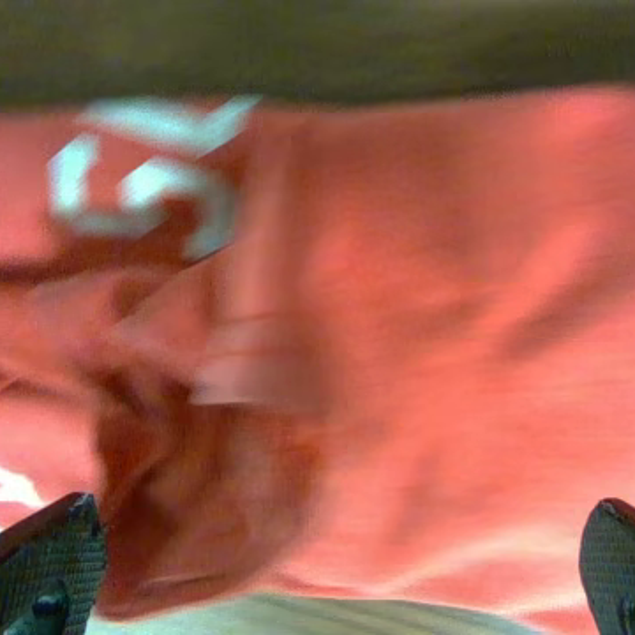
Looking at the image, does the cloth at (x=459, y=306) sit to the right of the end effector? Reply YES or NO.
YES
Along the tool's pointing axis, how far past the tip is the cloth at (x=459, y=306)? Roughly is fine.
0.07 metres
